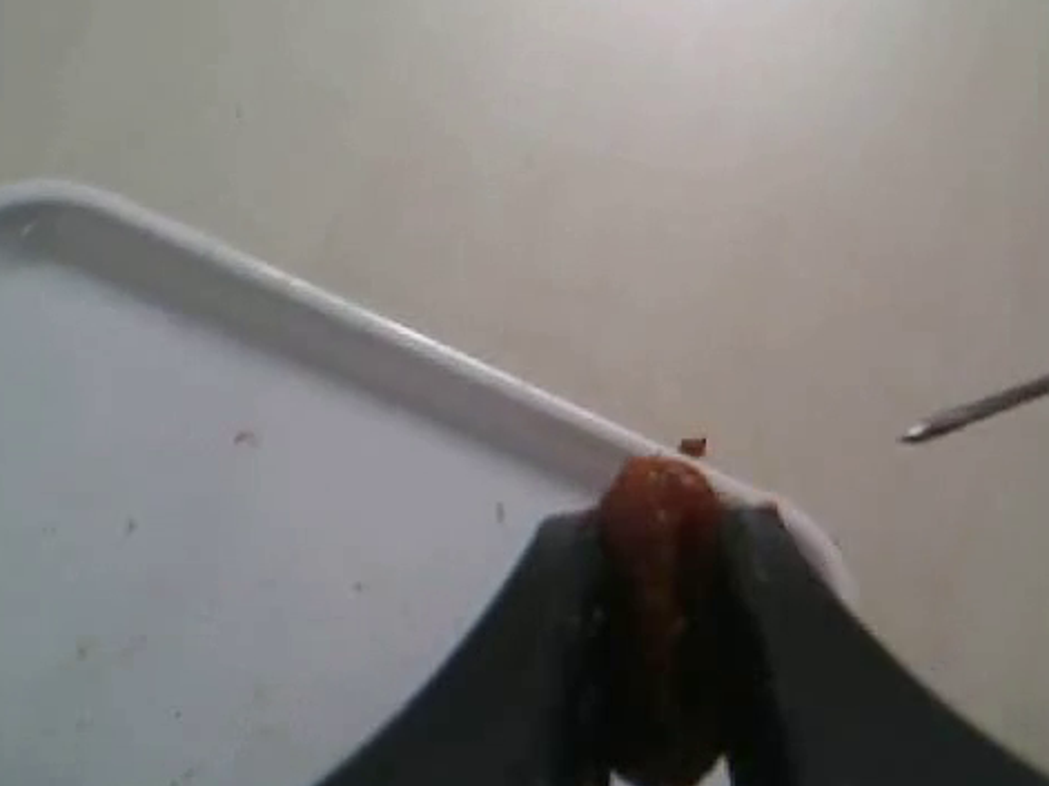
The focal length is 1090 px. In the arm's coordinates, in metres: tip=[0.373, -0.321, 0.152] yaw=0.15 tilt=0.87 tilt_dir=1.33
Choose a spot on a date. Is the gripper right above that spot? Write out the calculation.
Date: at (662, 595)
Where the gripper would land: (657, 592)
Offset right in the picture ≈ -0.003 m
Offset up in the picture ≈ -0.003 m
Picture right, in the arm's axes = (cos(yaw), sin(yaw)) = (cos(0.15), sin(0.15)) = (0.989, 0.149)
Picture up, in the arm's axes = (-sin(yaw), cos(yaw)) = (-0.149, 0.989)
Move = offset right * picture right + offset up * picture up = -0.003 * (0.989, 0.149) + (-0.003) * (-0.149, 0.989) = (-0.003, -0.003) m
New position = tip + move = (0.373, -0.321) + (-0.003, -0.003) = (0.370, -0.324) m
Distance to move = sqrt((-0.003)^2 + (-0.003)^2) = 0.004 m
Lined up (within 0.02 m)? 0.004 < 0.02, so yes
